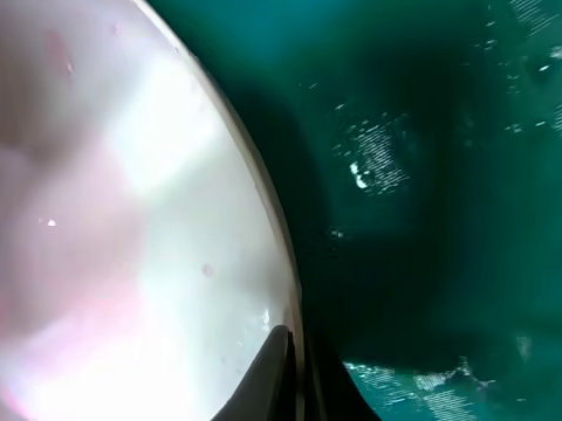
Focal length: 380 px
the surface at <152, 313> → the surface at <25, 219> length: 5 cm
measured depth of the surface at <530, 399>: 9 cm
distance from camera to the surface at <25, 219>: 12 cm
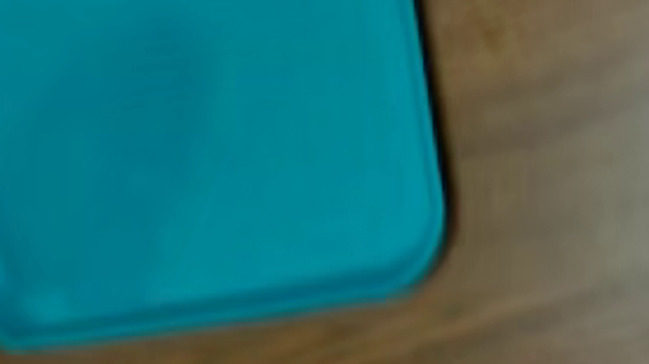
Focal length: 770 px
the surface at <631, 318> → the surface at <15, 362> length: 47 cm
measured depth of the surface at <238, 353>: 48 cm
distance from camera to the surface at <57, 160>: 58 cm
